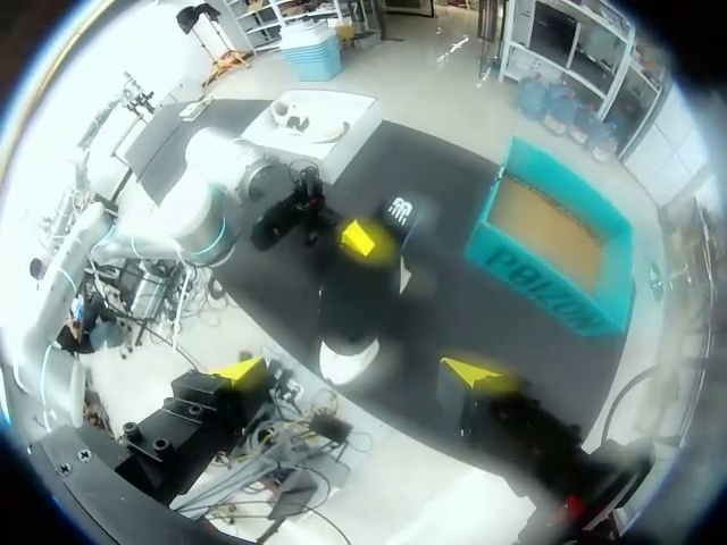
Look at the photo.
From this vantage point, how far off is point column 503, row 111? 1.49 meters
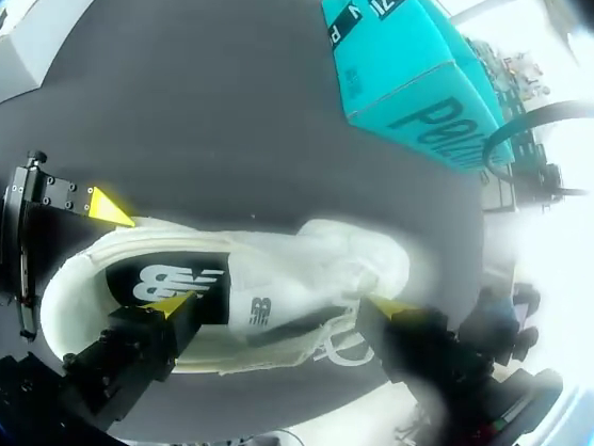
From this vantage point, how far off is point column 149, row 209? 0.15 meters
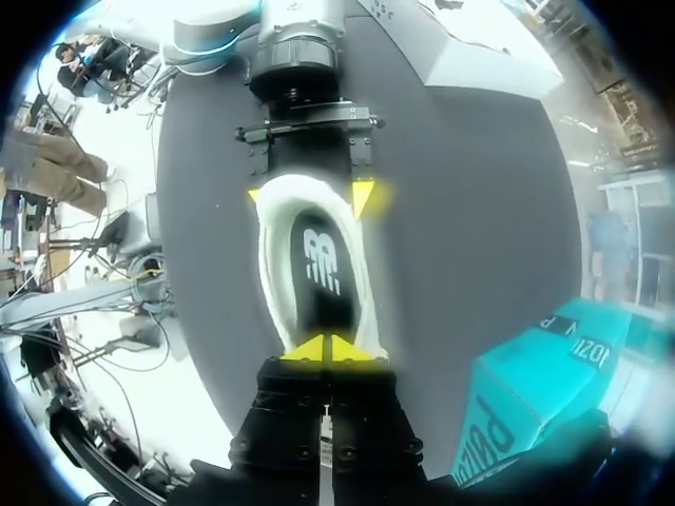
From this vantage point, how far off is the black insole at column 317, row 265? 0.20 meters
